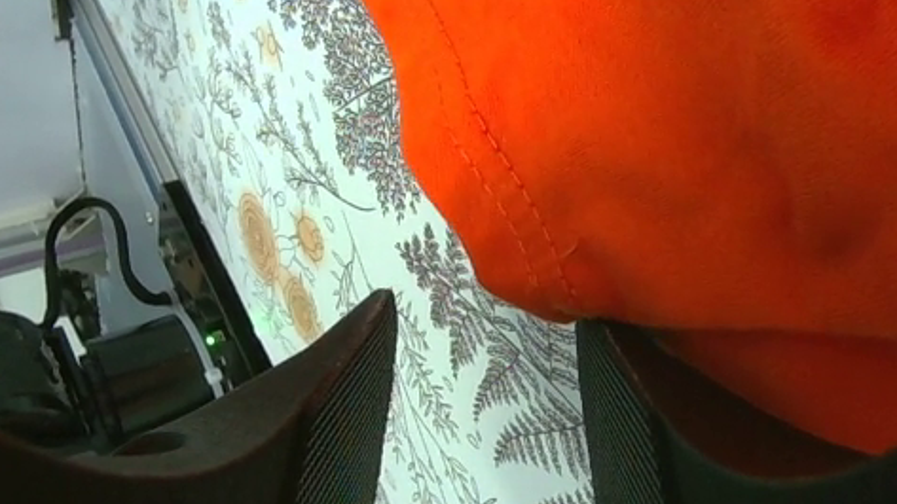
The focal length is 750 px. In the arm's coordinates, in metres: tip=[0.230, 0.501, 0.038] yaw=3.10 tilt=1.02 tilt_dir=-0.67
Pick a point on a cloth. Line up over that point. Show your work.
Cloth: at (738, 21)
Where the gripper would land: (484, 306)
Offset right in the image ≈ 0.057 m
Offset up in the image ≈ 0.060 m
Image right, in the arm's axes = (cos(yaw), sin(yaw)) = (cos(3.10), sin(3.10)) = (-0.999, 0.042)
Image up, in the arm's axes = (-sin(yaw), cos(yaw)) = (-0.042, -0.999)
Move = offset right * image right + offset up * image up = 0.057 * (-0.999, 0.042) + 0.060 * (-0.042, -0.999) = (-0.059, -0.058) m
Target = tip + move = (0.230, 0.501) + (-0.059, -0.058) = (0.171, 0.443) m
Length of the move = sqrt((-0.059)^2 + (-0.058)^2) = 0.083 m
Lined up already (within 0.02 m)? 0.083 >= 0.02, so no
